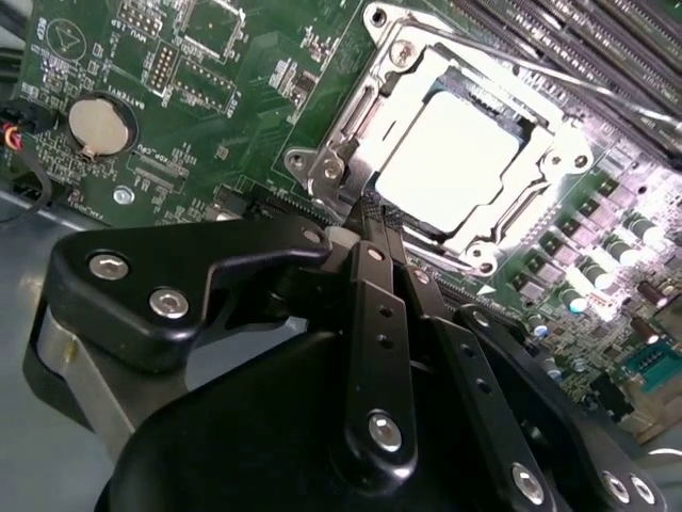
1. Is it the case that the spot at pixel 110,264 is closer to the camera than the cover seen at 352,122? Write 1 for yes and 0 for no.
1
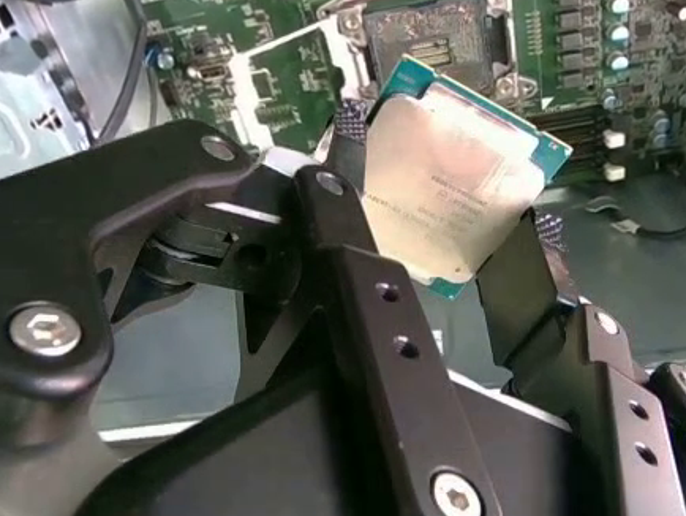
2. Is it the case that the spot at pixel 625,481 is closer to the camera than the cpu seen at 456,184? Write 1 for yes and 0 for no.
1
